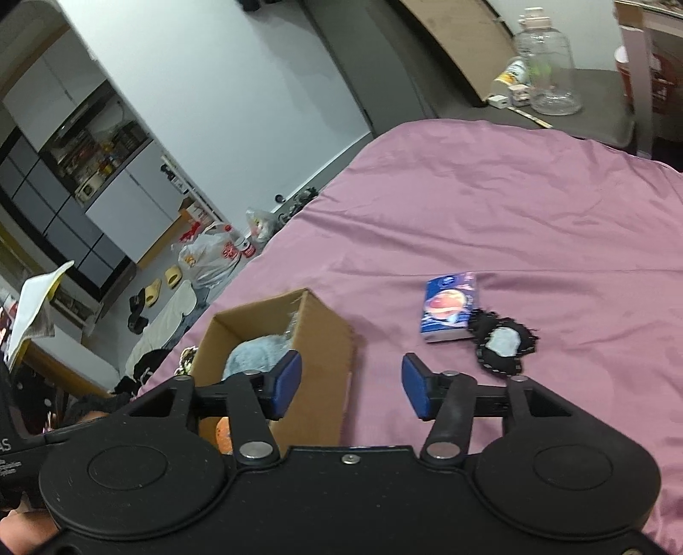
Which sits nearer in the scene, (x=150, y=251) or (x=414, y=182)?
(x=414, y=182)

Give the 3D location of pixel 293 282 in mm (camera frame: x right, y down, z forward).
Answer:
(-85, 1, 460)

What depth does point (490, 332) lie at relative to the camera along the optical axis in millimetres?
250

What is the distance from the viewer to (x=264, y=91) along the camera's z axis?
1.22 m

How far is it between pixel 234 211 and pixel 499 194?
1267 millimetres

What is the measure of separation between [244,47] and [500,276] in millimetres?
1424

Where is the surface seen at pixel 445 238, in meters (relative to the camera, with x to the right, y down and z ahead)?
(0.113, -0.052, 0.370)

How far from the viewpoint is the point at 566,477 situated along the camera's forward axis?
1.61 inches

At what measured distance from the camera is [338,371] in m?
0.28

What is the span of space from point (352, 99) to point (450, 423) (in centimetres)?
172.7

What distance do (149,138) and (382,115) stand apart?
5.900 feet

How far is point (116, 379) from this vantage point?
1.40m

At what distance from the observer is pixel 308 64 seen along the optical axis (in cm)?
126.1

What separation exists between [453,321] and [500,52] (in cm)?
79.9

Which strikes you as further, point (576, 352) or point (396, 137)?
point (396, 137)

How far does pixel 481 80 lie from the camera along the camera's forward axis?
0.59 m

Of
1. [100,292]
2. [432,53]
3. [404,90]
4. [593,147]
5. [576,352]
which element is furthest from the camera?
[100,292]

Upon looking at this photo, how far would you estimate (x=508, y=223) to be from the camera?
337 mm

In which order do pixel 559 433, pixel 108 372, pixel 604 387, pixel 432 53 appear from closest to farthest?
pixel 559 433 < pixel 604 387 < pixel 432 53 < pixel 108 372

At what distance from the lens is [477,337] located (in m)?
0.25

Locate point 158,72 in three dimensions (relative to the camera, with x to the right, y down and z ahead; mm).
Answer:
(-786, -854, 906)

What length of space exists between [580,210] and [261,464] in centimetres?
38.8

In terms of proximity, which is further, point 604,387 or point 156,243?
point 156,243
